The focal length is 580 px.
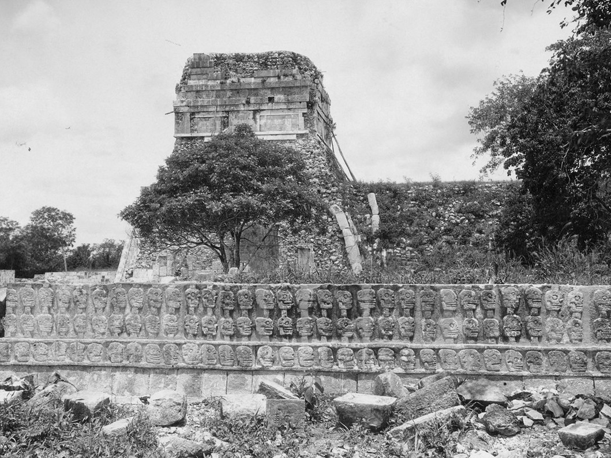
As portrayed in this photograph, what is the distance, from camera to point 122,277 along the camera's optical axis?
19.3 m

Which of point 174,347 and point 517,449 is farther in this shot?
point 174,347

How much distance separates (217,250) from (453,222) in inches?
315

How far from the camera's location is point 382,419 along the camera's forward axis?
517cm

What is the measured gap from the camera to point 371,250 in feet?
61.5

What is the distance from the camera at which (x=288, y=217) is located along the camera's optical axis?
14297 mm

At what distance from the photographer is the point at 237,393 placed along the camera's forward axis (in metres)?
6.68

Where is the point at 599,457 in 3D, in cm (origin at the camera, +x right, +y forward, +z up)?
(223, 440, -174)

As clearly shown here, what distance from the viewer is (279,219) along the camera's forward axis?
1405cm

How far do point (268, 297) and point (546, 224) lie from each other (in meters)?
10.6

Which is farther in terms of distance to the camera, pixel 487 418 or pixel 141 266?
pixel 141 266

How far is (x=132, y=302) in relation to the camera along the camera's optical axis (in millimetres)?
7245

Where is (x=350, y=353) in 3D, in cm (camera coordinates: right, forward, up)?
(52, 668, -143)

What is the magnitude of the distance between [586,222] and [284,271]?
386 inches

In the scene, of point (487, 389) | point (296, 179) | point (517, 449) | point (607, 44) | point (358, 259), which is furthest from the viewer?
point (358, 259)

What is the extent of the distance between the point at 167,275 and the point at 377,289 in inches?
534

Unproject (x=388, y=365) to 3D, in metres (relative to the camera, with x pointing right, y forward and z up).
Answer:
(0.95, 6.60, -1.56)

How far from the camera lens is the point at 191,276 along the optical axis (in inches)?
613

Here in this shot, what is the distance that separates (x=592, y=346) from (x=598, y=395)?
0.52 m

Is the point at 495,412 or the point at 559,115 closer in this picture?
the point at 495,412

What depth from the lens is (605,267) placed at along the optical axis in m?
7.57

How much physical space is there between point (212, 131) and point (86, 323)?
14.4 meters

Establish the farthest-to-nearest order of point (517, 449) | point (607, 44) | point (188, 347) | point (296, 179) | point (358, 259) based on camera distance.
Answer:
point (358, 259) → point (296, 179) → point (607, 44) → point (188, 347) → point (517, 449)
